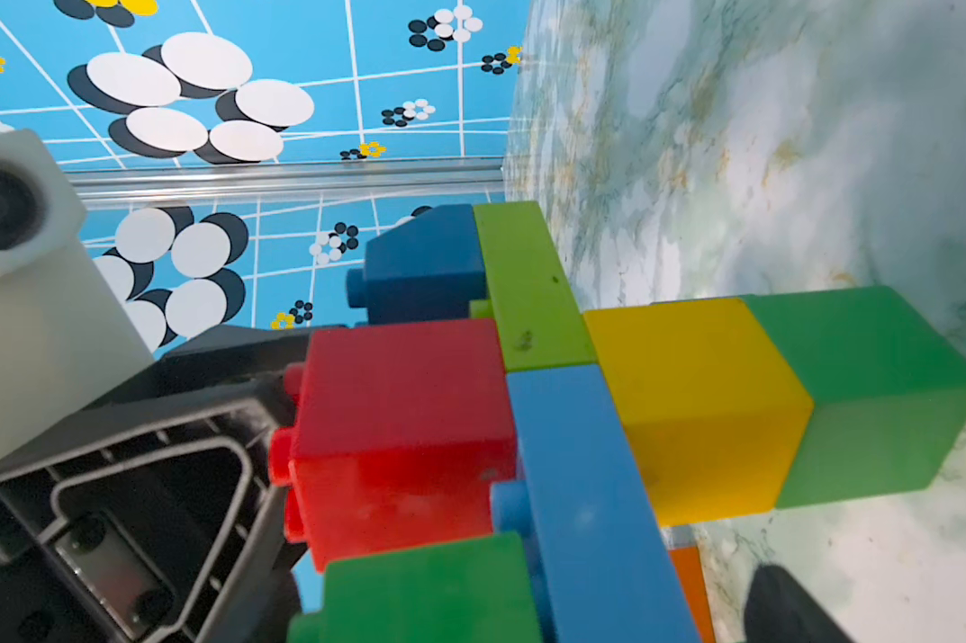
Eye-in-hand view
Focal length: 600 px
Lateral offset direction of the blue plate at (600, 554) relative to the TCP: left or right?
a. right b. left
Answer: a
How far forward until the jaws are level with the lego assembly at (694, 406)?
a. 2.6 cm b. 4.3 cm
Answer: a
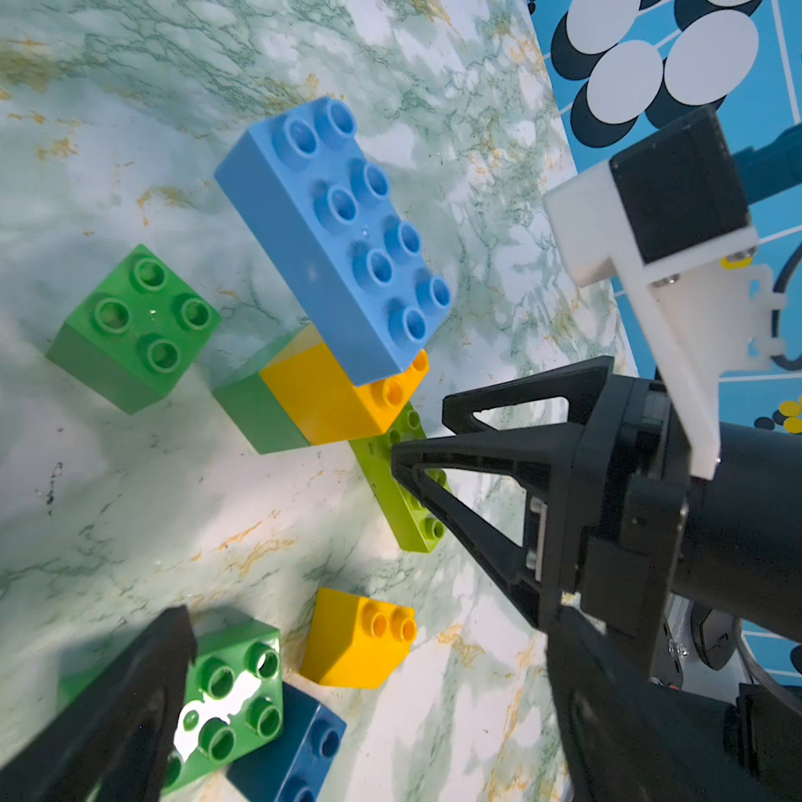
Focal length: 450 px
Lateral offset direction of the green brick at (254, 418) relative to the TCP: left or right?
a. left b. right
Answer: a
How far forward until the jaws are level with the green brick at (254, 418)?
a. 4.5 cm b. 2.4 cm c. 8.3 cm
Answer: c
